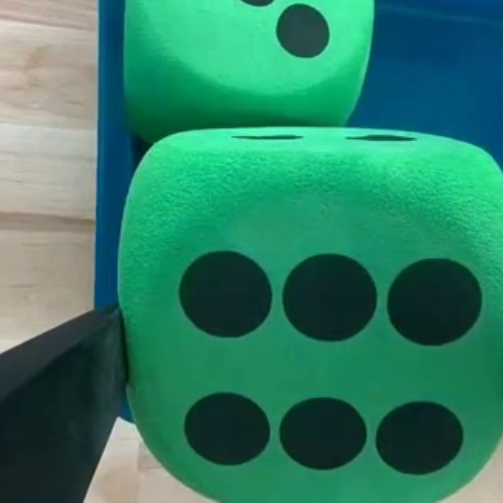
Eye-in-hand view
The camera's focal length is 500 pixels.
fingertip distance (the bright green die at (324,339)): 0.017 metres
